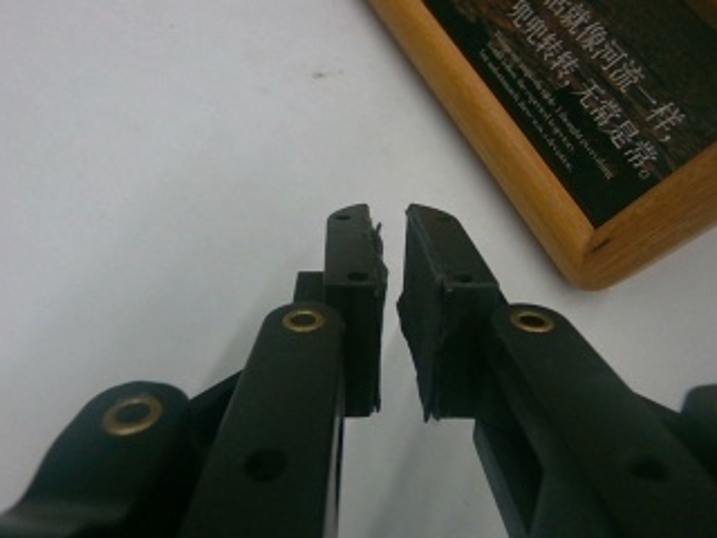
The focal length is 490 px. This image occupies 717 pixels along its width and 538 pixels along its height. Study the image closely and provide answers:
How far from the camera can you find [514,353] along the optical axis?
6.9 cm

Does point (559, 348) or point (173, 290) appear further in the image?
point (173, 290)

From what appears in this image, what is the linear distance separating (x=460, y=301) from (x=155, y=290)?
8.9 cm

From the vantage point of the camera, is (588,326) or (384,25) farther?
(384,25)

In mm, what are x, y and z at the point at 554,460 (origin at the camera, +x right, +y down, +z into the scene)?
(22, 22, 56)

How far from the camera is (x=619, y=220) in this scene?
0.130m

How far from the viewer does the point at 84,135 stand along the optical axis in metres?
0.151

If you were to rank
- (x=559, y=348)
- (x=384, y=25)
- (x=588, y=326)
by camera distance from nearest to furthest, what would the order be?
(x=559, y=348) < (x=588, y=326) < (x=384, y=25)

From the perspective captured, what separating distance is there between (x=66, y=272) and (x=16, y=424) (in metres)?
0.040

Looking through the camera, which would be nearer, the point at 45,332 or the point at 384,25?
the point at 45,332

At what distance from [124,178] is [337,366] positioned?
11.2 centimetres

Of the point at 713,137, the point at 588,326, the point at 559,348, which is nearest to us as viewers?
the point at 559,348

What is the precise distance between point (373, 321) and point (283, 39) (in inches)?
5.44

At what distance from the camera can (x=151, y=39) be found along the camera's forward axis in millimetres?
172

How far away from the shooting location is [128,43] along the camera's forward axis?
0.559 feet

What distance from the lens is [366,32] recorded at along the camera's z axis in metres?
0.184

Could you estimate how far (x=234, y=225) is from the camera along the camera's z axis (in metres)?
0.143

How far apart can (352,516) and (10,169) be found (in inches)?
5.48

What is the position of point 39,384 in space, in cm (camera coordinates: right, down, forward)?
(-7.9, 2.9, 11.9)

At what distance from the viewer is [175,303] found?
0.131 m

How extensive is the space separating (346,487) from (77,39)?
0.173 m

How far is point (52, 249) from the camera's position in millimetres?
134

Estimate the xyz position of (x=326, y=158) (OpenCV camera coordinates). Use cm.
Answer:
(-1.1, -3.6, 15.7)
